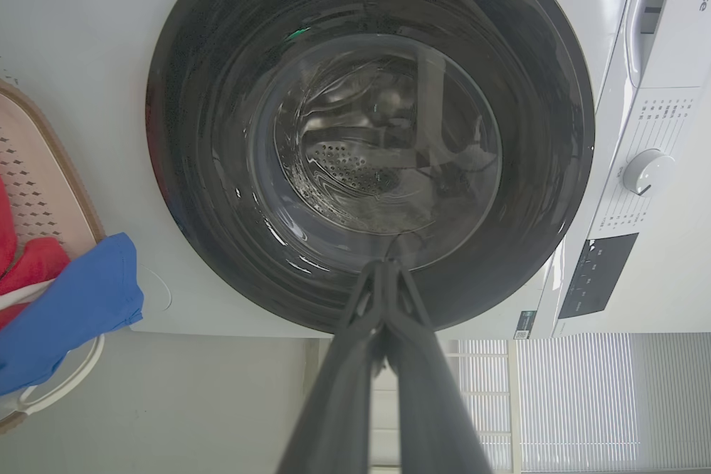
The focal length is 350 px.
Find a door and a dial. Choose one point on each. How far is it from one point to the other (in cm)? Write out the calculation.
Door: pixel (551, 164), depth ≈ 38.3 cm
Dial: pixel (648, 171), depth ≈ 41.3 cm
Difference across the image ≈ 13.3 cm
Depth difference = 41.3 − 38.3 = 3.0 cm
Distance = √(difference across the image² + depth difference²) = √(13.3² + 3.0²) = 13.6 cm
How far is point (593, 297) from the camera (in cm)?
54.9
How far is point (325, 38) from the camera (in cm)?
35.3
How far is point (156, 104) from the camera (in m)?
0.35
